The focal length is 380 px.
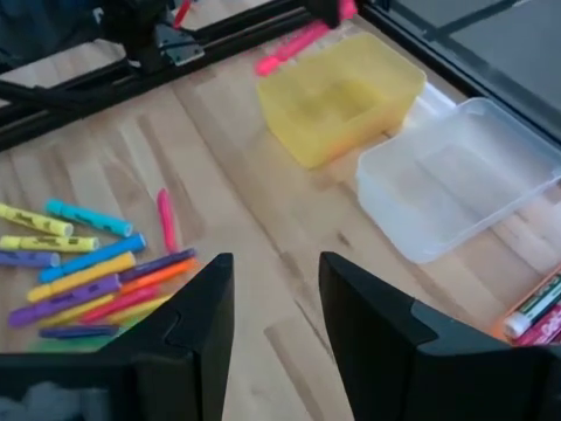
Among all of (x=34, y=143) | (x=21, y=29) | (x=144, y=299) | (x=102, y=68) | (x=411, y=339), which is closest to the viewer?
(x=411, y=339)

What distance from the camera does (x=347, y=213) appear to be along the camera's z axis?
1.497 ft

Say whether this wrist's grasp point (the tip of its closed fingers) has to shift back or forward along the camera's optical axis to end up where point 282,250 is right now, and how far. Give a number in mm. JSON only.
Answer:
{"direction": "forward", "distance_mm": 321}

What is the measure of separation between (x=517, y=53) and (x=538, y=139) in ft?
6.126

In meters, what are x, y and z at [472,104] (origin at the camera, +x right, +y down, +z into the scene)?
(0.223, -0.124, 0.463)

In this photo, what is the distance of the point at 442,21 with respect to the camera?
2086 mm

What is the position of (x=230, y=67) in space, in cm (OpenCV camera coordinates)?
(-8.1, -22.9, 60.5)

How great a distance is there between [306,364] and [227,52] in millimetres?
484

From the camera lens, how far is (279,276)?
1.361 feet

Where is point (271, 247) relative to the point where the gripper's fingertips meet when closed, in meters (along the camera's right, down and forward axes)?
(-0.012, 0.024, 0.324)

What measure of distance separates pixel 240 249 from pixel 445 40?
6.600 ft

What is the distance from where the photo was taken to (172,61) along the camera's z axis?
1.891ft

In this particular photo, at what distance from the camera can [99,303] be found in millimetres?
391

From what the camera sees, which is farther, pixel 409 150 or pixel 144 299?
pixel 409 150

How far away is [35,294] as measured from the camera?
0.388m

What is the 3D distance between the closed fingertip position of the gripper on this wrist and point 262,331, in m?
0.294

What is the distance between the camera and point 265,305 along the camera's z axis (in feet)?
1.306

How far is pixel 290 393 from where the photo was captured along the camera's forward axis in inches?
13.94

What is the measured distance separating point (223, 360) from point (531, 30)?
2.490 metres

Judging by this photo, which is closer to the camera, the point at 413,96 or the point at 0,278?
the point at 0,278

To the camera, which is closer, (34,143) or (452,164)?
(452,164)

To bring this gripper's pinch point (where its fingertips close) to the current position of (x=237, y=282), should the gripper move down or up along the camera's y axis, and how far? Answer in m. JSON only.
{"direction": "down", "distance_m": 0.060}

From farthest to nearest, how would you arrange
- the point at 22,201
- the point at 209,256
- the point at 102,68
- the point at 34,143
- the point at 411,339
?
1. the point at 102,68
2. the point at 34,143
3. the point at 22,201
4. the point at 209,256
5. the point at 411,339

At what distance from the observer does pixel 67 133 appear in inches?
21.12

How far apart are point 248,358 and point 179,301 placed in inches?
12.63

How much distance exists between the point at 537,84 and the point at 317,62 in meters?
1.716

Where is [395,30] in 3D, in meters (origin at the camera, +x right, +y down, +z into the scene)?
(0.181, -0.286, 0.620)
